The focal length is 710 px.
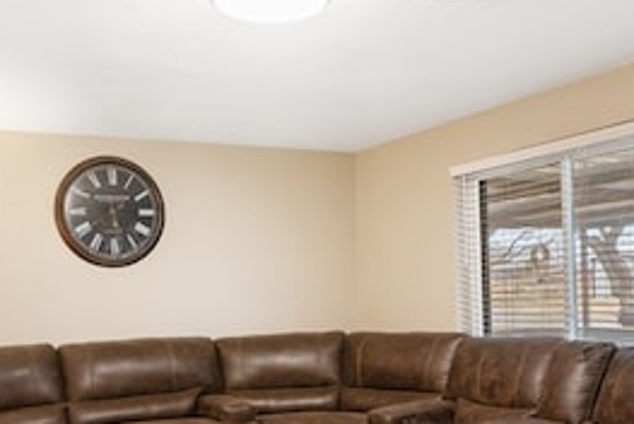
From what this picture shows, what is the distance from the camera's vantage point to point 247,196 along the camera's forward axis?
5.37m

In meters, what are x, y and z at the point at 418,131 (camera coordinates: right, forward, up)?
(0.69, 5.10, 0.53)

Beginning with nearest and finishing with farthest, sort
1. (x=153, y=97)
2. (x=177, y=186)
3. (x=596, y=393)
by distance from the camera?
(x=596, y=393), (x=153, y=97), (x=177, y=186)

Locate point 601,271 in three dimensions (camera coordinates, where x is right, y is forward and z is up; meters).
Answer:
(1.52, 3.86, -0.34)

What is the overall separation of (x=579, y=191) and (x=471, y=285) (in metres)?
0.97

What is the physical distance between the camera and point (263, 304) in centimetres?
536

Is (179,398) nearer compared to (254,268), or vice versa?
(179,398)

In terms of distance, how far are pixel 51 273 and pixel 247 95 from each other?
1815 mm

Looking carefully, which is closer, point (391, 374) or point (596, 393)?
point (596, 393)

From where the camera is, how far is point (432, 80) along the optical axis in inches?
153

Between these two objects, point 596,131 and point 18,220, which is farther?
point 18,220

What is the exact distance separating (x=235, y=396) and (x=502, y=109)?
97.6 inches

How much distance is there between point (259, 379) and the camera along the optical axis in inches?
189

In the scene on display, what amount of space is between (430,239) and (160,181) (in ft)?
6.32

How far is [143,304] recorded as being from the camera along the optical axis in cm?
491

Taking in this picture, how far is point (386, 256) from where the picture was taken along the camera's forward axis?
17.7 ft

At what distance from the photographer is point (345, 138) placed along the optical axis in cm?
529

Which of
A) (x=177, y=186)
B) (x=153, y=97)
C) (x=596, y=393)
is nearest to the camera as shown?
(x=596, y=393)

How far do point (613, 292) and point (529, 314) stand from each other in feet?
1.98

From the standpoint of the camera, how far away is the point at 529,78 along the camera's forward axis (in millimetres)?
3897

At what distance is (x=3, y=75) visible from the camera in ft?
11.6

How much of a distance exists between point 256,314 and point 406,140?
5.52 ft

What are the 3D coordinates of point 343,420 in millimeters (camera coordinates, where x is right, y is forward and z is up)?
(159, 4249, -1293)
